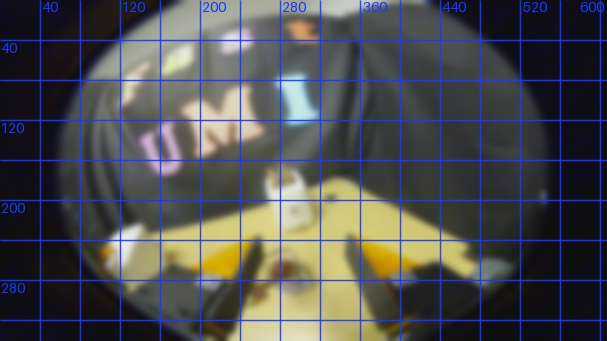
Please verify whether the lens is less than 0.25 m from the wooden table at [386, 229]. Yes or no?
No.
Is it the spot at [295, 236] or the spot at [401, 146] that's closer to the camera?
spot at [295, 236]
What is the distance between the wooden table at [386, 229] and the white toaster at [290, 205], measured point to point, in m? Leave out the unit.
0.317
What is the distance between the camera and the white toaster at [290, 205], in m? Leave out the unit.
0.483
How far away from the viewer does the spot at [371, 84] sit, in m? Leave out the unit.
0.816
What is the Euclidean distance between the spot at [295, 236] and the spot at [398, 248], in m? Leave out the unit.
0.330
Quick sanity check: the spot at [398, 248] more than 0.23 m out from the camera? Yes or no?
Yes.
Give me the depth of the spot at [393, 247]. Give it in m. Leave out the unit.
0.354
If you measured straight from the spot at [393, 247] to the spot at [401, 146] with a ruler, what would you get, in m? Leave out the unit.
0.662
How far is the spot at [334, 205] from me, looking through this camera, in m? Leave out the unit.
0.658
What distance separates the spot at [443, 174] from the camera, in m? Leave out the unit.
0.590
